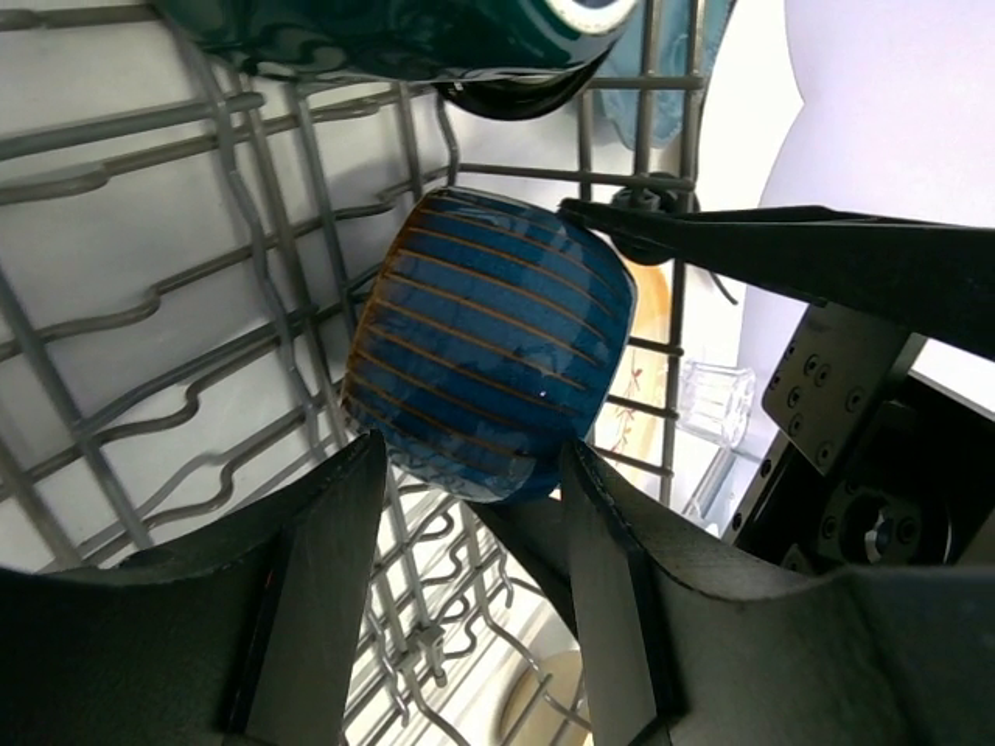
Would the robot find the blue striped cup located at (492, 334) narrow enough for its fingers, which open to 10 centimeters?
Answer:
Yes
Direction in the image for moving the dark teal mug located at (460, 45) to the blue striped cup located at (492, 334)? Answer up or down.
Answer:
down
